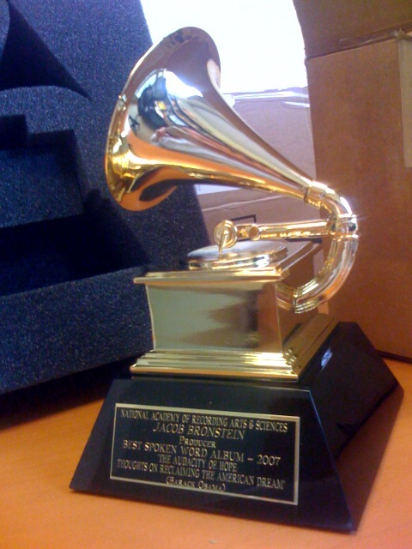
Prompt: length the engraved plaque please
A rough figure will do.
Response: 3 in

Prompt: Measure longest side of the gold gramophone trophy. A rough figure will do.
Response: 9 in

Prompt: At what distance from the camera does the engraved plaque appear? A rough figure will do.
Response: 14 in

